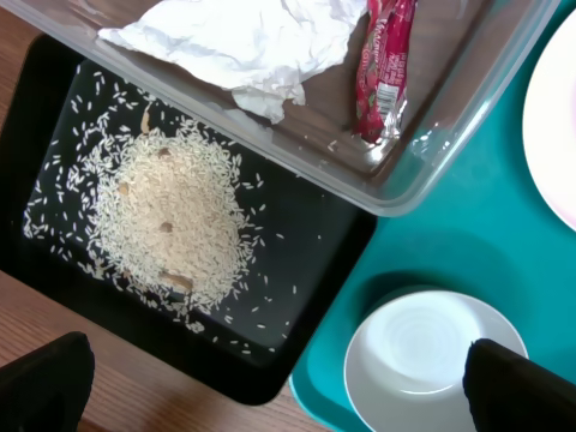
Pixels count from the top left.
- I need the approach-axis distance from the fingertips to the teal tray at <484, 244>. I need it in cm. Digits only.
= 18.1
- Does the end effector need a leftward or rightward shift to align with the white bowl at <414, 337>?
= right
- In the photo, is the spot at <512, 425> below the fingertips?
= yes
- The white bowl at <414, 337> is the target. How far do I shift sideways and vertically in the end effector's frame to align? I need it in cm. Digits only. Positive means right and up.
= (+10.3, -14.9)
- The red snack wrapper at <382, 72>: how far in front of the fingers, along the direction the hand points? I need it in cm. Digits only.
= 18.4
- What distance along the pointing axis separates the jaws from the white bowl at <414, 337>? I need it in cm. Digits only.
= 16.0
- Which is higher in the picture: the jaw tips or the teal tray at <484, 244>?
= the teal tray at <484, 244>
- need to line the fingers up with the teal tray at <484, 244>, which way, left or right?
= right
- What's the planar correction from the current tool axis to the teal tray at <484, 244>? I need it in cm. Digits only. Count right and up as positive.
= (+15.0, -7.6)
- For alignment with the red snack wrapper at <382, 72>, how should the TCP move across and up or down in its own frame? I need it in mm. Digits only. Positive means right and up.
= (+61, +45)
